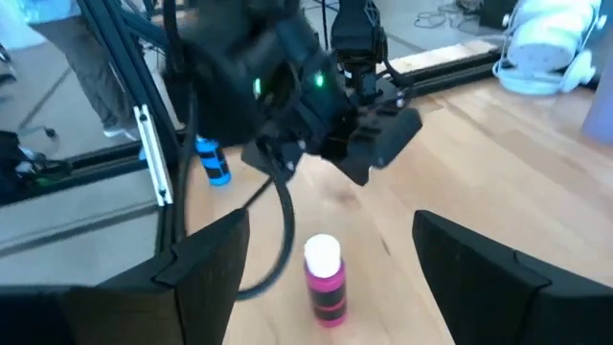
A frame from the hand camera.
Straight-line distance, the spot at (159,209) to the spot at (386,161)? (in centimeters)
34.7 centimeters or so.
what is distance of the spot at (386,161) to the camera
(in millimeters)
About 226 millimeters.
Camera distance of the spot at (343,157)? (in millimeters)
It's about 287 millimeters away.
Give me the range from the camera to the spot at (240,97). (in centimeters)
The spot at (240,97) sits about 18.1 centimeters away.
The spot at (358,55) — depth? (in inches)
That's 20.7 inches.
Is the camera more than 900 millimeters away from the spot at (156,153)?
Nope.
